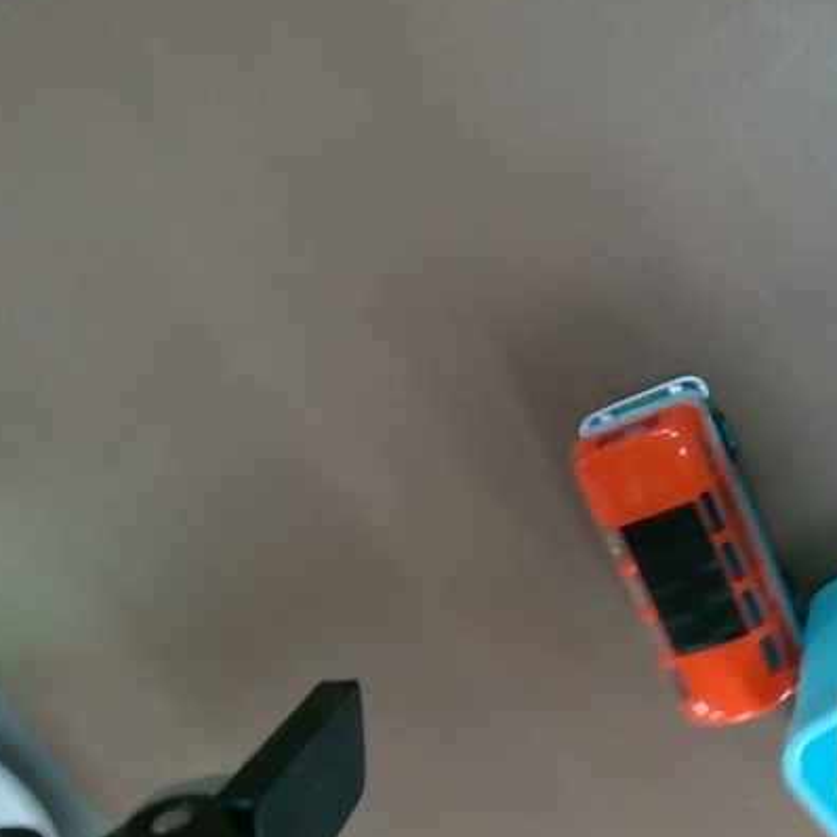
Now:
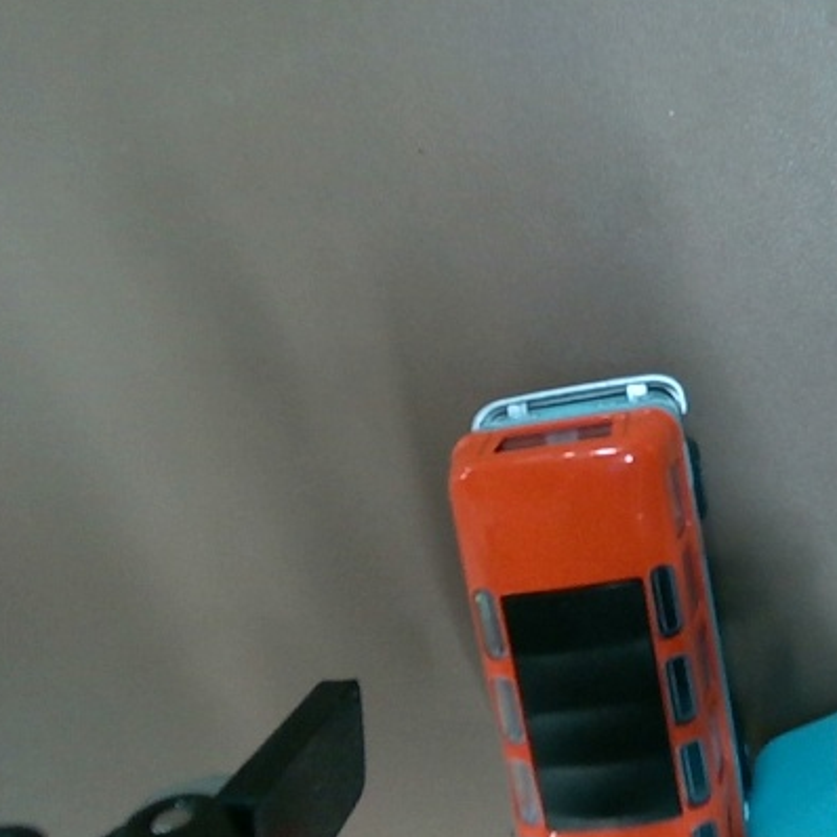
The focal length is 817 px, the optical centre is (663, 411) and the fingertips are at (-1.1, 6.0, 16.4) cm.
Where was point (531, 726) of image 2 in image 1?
[654, 597]
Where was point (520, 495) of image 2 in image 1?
[616, 469]
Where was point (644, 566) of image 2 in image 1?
[694, 494]
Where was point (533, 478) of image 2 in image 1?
[621, 458]
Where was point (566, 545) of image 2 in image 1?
[647, 491]
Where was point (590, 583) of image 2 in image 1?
[665, 510]
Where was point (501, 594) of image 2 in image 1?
[618, 526]
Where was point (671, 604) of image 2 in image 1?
[716, 512]
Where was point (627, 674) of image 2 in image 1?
[698, 556]
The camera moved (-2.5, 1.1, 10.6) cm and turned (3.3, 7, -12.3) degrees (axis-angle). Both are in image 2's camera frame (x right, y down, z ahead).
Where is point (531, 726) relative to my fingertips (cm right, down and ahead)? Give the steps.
Match in image 1: (654, 597)
Lens distortion: small
With the camera's turn undone = (654, 597) rotated by (-3.3, -7, 12.3) degrees = (508, 632)
Shift in y = 632 - 726 = -94 px
Pixels from centre = 632 - 411 = 221 px
Depth = (focal length * move down - pixels from centre * move ahead) / shift = (817 * 1.1 - 221 * 10.6) / (-94) = (898.7 - 2342.6) / (-94) = -1443.9 / (-94) = 15.4 cm
Right of the camera = (x - centre x) * depth / focal length = (531 - 663) * 15.4 / 817 = -2.5 cm
Down from the camera = (y - centre y) * depth / focal length = (726 - 411) * 15.4 / 817 = 5.9 cm
From the fingertips = (right, down, depth) - fingertips = (-2.5, 5.9, 15.4) - (-1.1, 6.0, 16.4) = (-1.4, -0.1, -1.0) cm
Would the fingertips close on that exact spot? yes
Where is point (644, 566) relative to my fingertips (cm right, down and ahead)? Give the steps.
Match in image 1: (694, 494)
Lens distortion: small
With the camera's turn undone = (694, 494) rotated by (-3.3, -7, 12.3) degrees = (571, 536)
Shift in x = 571 - 644 = -73 px
Pixels from centre = 571 - 663 = -92 px
Depth = (focal length * move right - pixels from centre * move ahead) / shift = (817 * (-2.5) - (-92) * 10.6) / (-73) = (-2042.5 - (-975.2)) / (-73) = -1067.3 / (-73) = 14.6 cm
Right of the camera = (x - centre x) * depth / focal length = (644 - 663) * 14.6 / 817 = -0.3 cm
Down from the camera = (y - centre y) * depth / focal length = (566 - 411) * 14.6 / 817 = 2.8 cm
From the fingertips = (right, down, depth) - fingertips = (-0.3, 2.8, 14.6) - (-1.1, 6.0, 16.4) = (0.8, -3.2, -1.8) cm
Would the fingertips close on that exact spot? no
